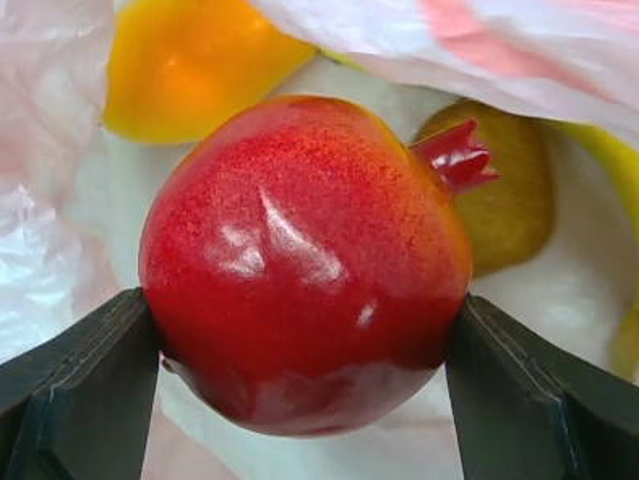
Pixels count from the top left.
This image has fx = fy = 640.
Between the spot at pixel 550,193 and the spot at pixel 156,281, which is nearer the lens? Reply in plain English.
The spot at pixel 156,281 sits closer.
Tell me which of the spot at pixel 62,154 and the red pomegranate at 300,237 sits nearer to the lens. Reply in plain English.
I'd say the red pomegranate at 300,237.
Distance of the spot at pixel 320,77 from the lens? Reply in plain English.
That's 28 cm.
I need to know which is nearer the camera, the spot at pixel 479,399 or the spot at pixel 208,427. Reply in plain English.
Pretty sure it's the spot at pixel 479,399.
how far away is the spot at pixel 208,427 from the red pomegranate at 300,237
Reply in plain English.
That's roughly 21 cm.
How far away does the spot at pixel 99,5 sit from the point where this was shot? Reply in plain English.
Around 18 cm.
